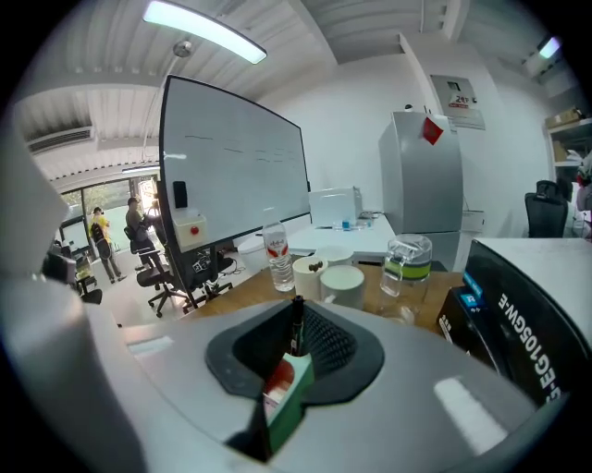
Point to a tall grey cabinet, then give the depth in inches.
[421, 175], 28.0 inches
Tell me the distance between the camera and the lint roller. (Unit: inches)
Not visible
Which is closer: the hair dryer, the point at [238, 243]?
Not in frame
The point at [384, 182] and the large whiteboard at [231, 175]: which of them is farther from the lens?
The point at [384, 182]
